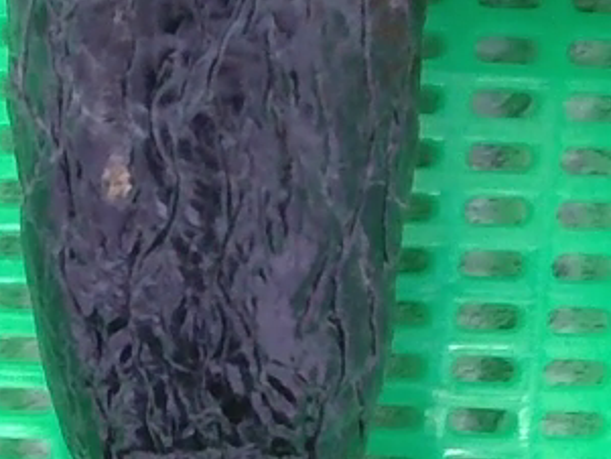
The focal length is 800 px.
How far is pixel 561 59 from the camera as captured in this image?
104mm

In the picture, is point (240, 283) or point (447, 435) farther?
point (447, 435)

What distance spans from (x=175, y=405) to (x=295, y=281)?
0.049 ft

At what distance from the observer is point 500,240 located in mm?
105

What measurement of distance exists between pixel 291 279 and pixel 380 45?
21mm

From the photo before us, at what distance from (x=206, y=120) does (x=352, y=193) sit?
1.4 centimetres

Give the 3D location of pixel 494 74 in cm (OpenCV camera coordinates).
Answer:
(2.3, -2.0, 10.4)

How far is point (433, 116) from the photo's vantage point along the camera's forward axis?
10.3 cm

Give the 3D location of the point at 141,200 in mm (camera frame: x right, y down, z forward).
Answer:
(-14, -2, 66)

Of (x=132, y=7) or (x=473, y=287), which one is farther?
(x=473, y=287)

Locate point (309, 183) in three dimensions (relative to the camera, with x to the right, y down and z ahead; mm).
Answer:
(0, -4, 68)

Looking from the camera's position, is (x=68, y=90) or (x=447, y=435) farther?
(x=447, y=435)

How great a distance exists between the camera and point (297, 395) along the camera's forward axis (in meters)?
0.070

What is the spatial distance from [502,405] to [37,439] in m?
0.061

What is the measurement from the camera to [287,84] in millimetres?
66

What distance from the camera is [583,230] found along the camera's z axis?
10.6 cm

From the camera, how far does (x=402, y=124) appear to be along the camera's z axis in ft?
0.240

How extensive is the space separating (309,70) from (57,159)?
0.076 feet

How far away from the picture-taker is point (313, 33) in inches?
2.61

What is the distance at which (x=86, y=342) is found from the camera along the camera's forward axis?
0.228 ft
